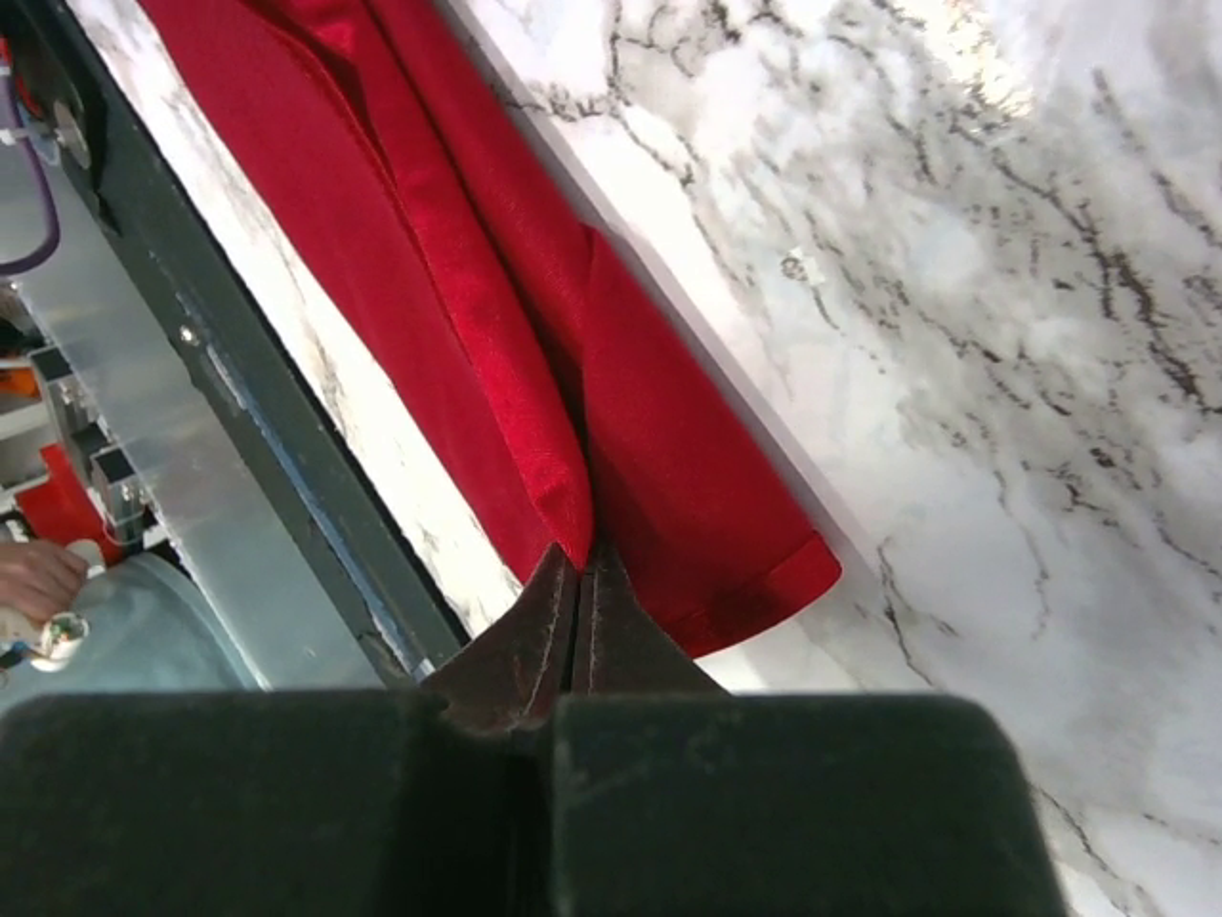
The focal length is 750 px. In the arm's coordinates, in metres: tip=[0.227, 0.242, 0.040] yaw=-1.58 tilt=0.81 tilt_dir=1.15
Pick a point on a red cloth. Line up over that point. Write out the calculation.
Red cloth: pixel (566, 409)
Going straight down, the gripper lands at: (673, 502)
Offset right in the image ≈ -0.015 m
Offset up in the image ≈ 0.025 m
Image right, in the arm's axes = (cos(yaw), sin(yaw)) = (cos(-1.58), sin(-1.58)) = (-0.009, -1.000)
Image up, in the arm's axes = (-sin(yaw), cos(yaw)) = (1.000, -0.009)
Move = offset right * image right + offset up * image up = -0.015 * (-0.009, -1.000) + 0.025 * (1.000, -0.009) = (0.025, 0.015) m
Goal = tip + move = (0.227, 0.242) + (0.025, 0.015) = (0.252, 0.257) m
Distance to move = sqrt(0.025^2 + 0.015^2) = 0.029 m
Lined up already (within 0.02 m)? 0.029 >= 0.02, so no
